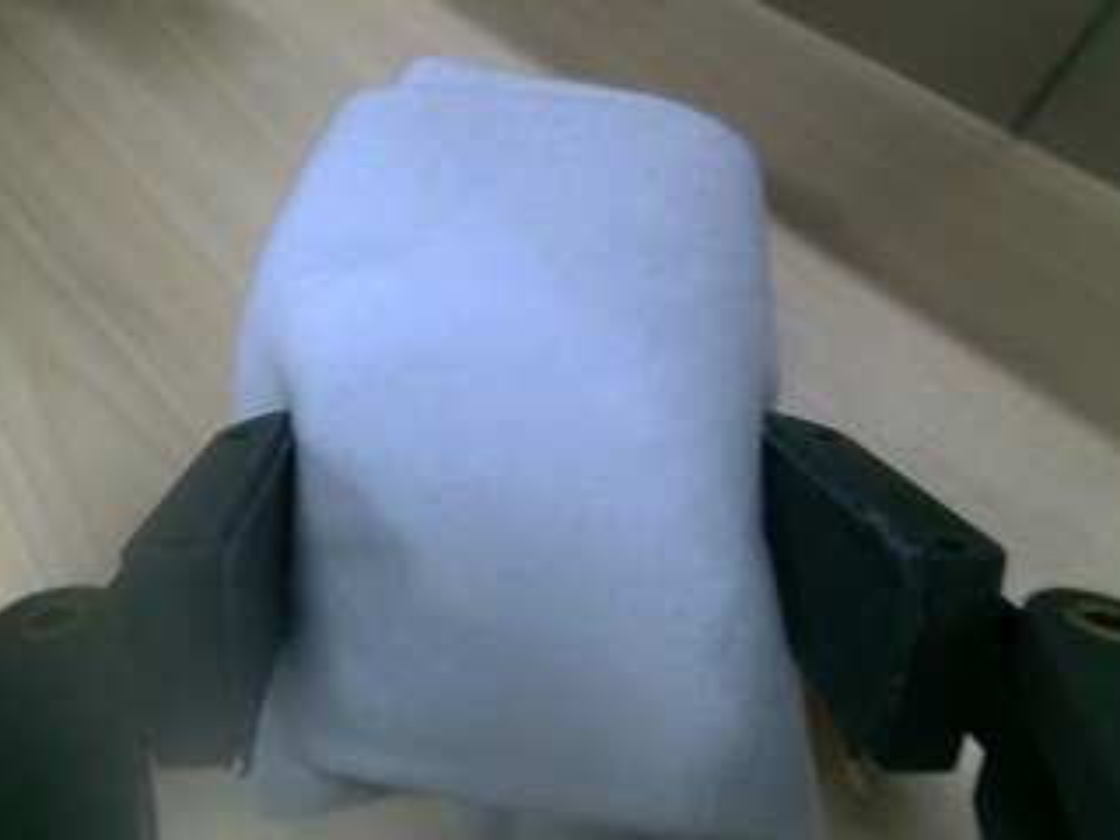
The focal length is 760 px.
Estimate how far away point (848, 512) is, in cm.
6.8
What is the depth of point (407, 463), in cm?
8.0
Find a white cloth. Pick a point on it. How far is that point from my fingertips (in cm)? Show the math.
Where the fingertips would meet: at (513, 463), depth ≈ 11.2 cm
White cloth: at (509, 337), depth ≈ 8.2 cm
Ahead = object depth − fingertip depth = 8.2 − 11.2 = -3.0 cm
Right of the fingertips ≈ -0.3 cm
Down from the fingertips ≈ -1.5 cm
Straight-line distance = √(ahead² + right² + down²) = √((-3.0)² + (-0.3)² + (-1.5)²) = 3.4 cm
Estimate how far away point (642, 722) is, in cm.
7.3
